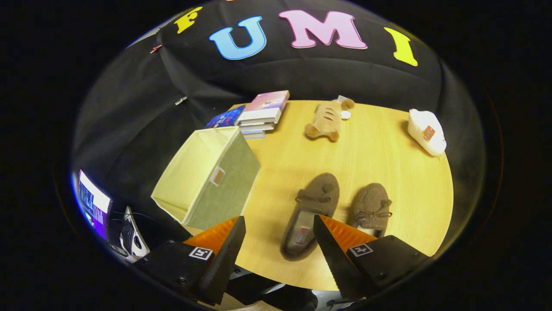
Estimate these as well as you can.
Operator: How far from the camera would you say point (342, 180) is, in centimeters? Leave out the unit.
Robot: 34.3
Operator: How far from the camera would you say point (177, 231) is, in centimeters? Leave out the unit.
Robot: 74.5
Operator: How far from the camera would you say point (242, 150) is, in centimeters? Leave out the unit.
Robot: 34.5
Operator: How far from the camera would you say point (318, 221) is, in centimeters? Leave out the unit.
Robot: 12.9
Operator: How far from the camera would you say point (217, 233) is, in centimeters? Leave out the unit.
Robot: 9.5
